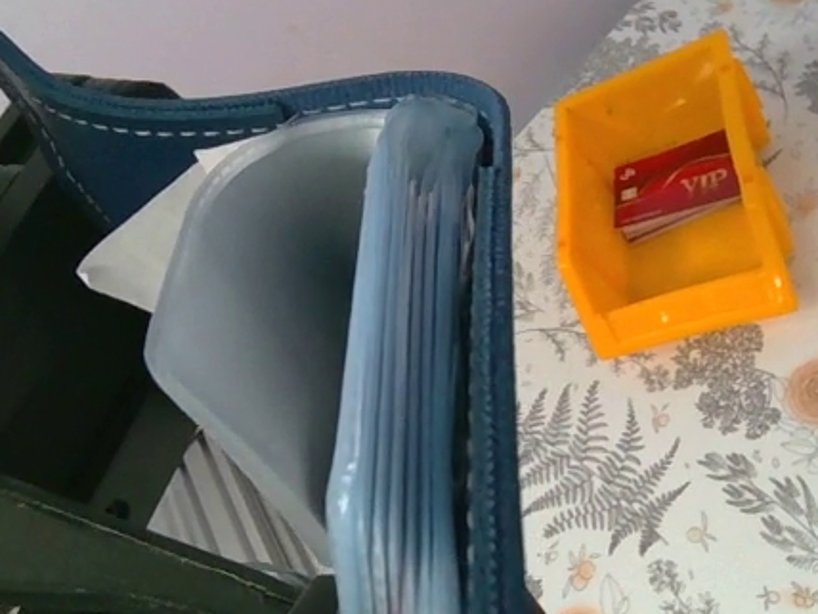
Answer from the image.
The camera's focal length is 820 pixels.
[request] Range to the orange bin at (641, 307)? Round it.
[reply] Around 49 centimeters
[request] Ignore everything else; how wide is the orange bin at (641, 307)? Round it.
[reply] Around 12 centimeters
